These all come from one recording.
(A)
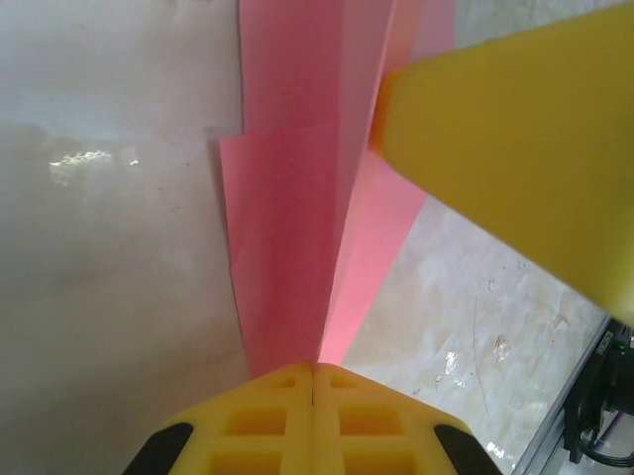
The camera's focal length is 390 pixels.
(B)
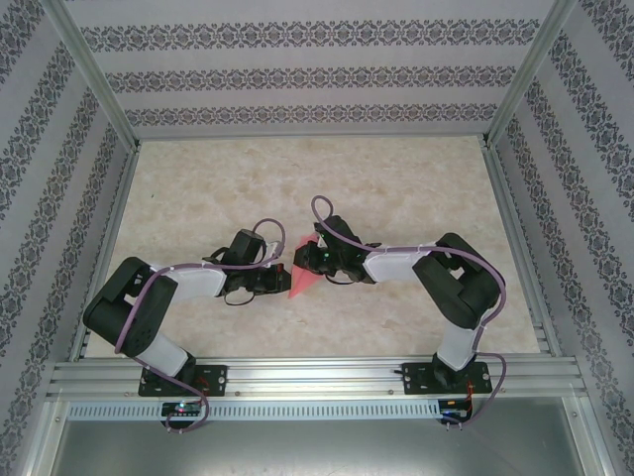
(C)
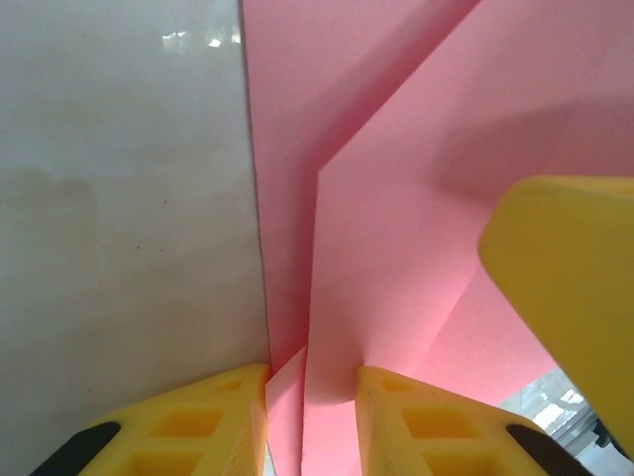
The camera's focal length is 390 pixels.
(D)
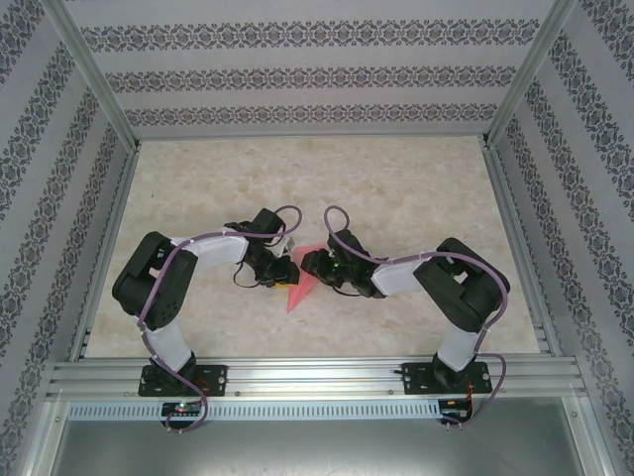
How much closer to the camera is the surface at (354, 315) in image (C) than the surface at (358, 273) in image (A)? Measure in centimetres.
3.1 cm
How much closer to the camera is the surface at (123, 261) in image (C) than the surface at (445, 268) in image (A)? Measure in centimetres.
9.5 cm
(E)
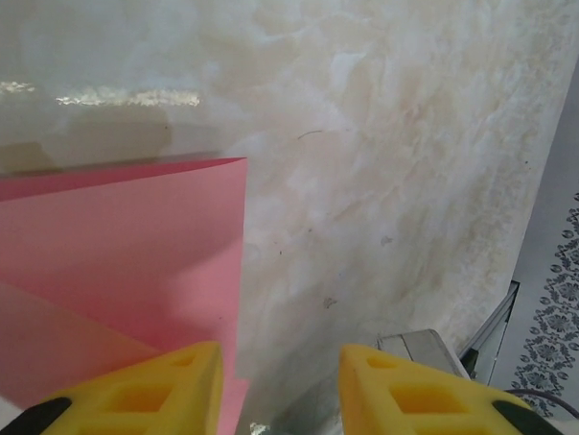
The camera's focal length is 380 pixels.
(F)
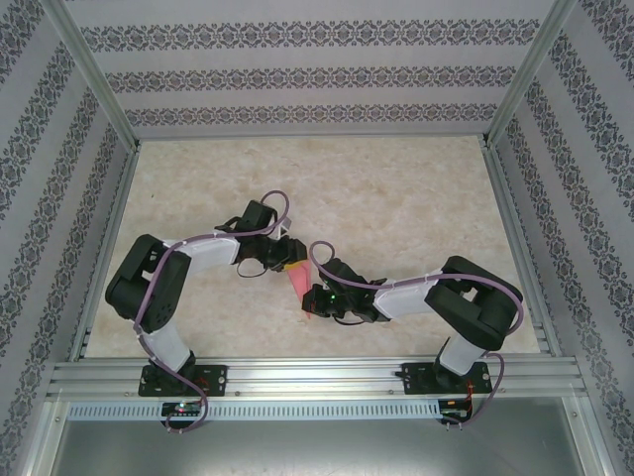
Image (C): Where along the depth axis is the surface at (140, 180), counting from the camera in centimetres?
about 6.1 cm
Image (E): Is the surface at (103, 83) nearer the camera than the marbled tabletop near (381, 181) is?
yes
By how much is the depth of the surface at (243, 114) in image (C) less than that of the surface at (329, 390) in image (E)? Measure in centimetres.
15.2 cm
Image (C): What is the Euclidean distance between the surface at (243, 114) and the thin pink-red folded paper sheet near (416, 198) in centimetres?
about 4.0 cm
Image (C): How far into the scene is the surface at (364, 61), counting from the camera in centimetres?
about 6.7 cm
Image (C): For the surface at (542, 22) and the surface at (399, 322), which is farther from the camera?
the surface at (399, 322)
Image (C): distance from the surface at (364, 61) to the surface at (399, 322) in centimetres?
about 6.2 cm
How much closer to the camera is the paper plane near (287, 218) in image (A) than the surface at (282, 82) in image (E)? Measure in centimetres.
3.0 cm
